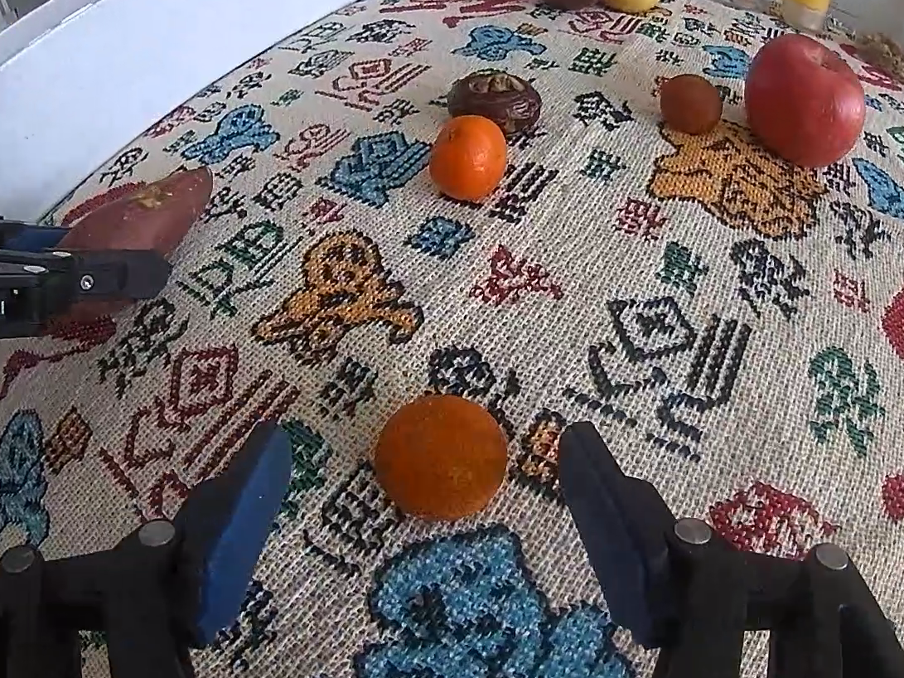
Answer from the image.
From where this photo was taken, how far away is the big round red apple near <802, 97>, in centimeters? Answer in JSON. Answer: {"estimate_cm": 16.3}
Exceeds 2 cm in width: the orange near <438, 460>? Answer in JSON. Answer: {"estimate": true}
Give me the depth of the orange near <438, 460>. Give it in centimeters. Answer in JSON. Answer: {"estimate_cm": 11.1}
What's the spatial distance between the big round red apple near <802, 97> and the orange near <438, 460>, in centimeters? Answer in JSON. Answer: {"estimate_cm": 21.1}
